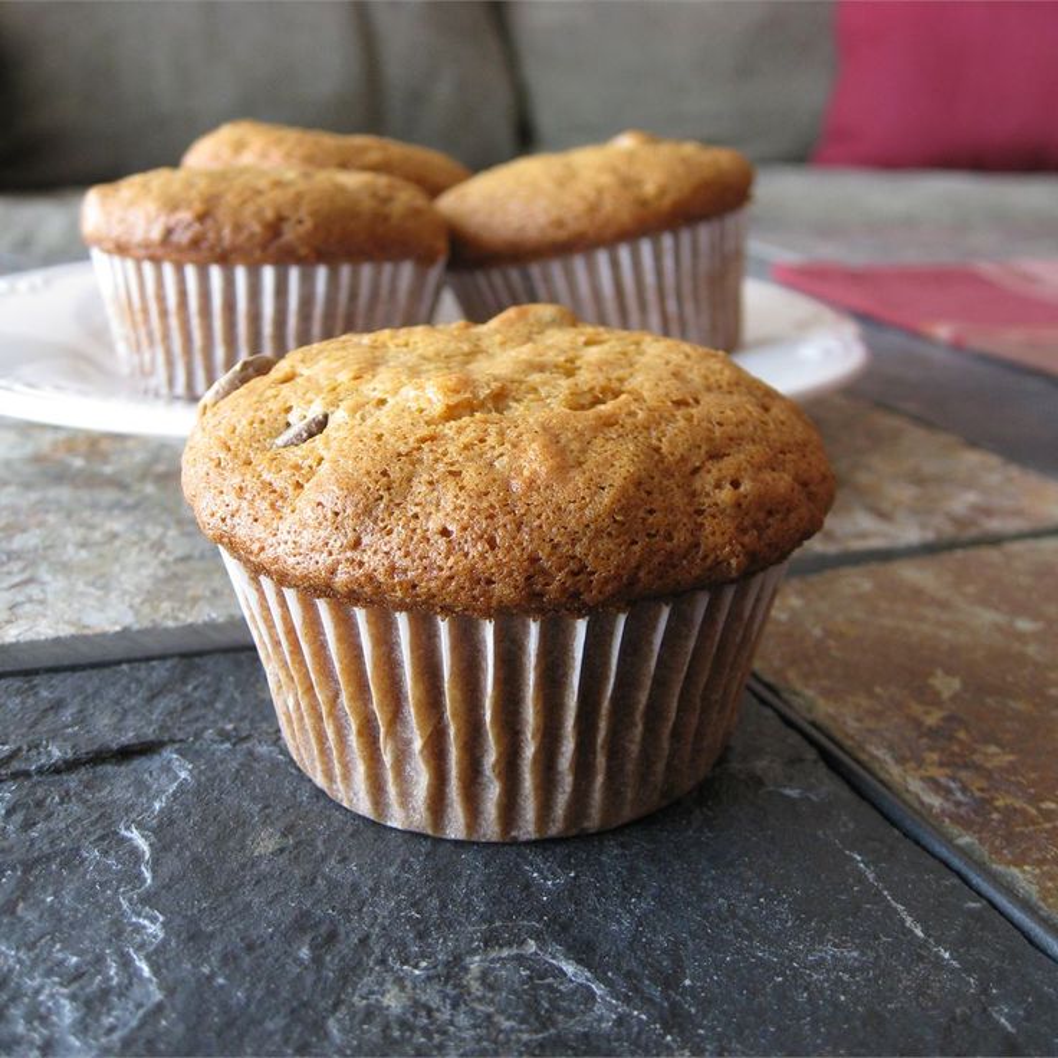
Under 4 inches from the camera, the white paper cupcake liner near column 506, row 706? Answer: No.
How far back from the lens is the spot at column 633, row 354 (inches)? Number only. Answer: 9.8
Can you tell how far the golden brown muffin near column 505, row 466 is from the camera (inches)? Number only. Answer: 8.7
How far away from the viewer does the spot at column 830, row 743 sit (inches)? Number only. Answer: 10.0
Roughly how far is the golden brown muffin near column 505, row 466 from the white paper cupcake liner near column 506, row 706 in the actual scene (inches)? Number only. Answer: 1.2
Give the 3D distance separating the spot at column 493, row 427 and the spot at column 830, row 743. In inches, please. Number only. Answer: 2.7
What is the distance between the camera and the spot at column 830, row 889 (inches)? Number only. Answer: 8.9
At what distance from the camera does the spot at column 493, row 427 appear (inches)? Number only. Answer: 8.8
